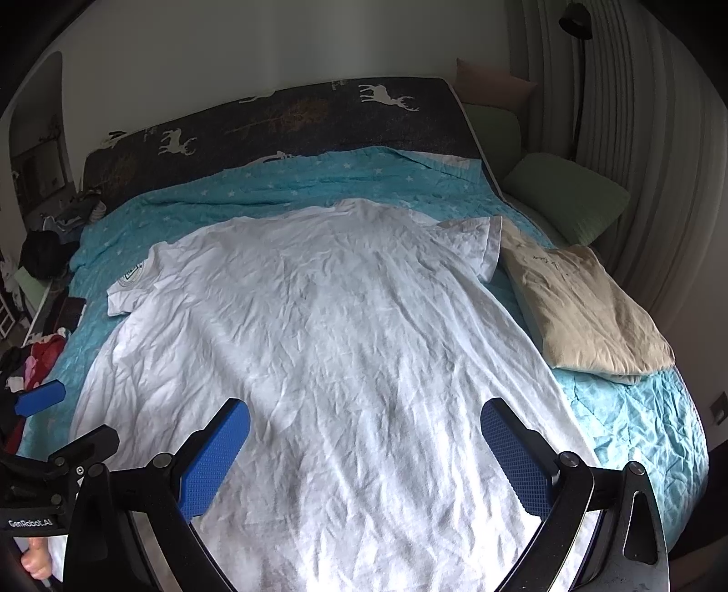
The range from the camera to the spot at (221, 223) is 47 cm.
The depth of the spot at (353, 220) is 45 cm.
The z-distance from the camera to the spot at (543, 234) is 64 cm.
